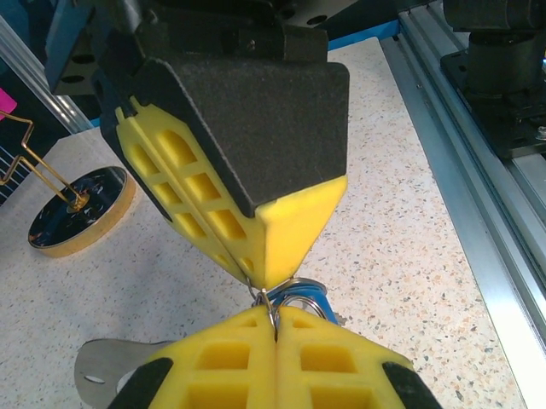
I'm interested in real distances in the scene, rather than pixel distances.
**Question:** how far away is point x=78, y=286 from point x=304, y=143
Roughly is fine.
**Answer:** Going straight from point x=304, y=143 to point x=78, y=286 covers 38 cm.

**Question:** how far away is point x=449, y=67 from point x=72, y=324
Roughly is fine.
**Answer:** Going straight from point x=72, y=324 to point x=449, y=67 covers 51 cm.

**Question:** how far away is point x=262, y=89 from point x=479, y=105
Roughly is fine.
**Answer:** Going straight from point x=479, y=105 to point x=262, y=89 covers 34 cm.

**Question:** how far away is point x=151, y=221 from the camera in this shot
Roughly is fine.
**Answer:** Measured from the camera, point x=151, y=221 is 41 cm away.

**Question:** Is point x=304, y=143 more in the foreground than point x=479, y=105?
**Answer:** yes

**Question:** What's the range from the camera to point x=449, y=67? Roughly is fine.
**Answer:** From the lens, point x=449, y=67 is about 40 cm away.

